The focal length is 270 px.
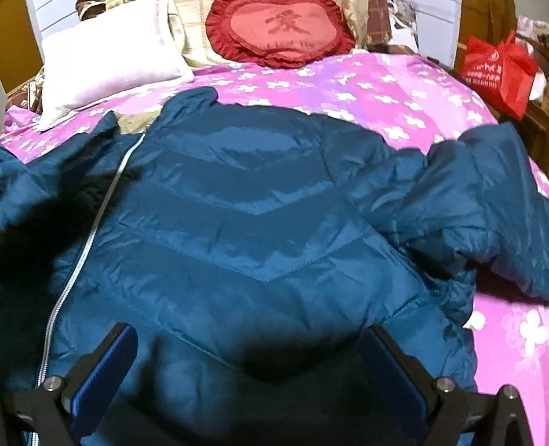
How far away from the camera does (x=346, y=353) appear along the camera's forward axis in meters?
0.12

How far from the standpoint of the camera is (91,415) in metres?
0.05

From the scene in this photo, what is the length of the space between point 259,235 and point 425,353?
0.412 feet

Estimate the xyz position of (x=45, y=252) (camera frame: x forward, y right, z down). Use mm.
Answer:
(175, -204, 21)

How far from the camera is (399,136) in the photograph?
0.33 metres

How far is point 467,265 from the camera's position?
0.428ft

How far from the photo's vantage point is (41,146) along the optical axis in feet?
1.28

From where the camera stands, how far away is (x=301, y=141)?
10.10 inches

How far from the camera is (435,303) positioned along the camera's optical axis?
0.441ft

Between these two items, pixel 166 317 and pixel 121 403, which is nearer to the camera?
pixel 121 403

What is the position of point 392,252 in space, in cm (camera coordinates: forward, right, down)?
(15.3, 7.2, 1.6)

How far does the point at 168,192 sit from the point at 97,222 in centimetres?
7.2

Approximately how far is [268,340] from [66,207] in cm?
23.6

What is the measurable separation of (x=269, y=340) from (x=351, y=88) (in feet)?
1.61

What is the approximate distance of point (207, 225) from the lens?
0.622ft

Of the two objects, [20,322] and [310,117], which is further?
[310,117]

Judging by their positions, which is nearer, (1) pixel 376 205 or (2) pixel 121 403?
(2) pixel 121 403

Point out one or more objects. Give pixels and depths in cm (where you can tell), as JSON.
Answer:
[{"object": "red bag", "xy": [497, 71]}, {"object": "pink flowered bed", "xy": [412, 93], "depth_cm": 47.2}, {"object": "red heart cushion", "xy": [277, 27], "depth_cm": 64.7}, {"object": "white pillow", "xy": [105, 66], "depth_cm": 48.5}, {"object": "dark teal puffer jacket", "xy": [251, 229], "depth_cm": 18.3}]
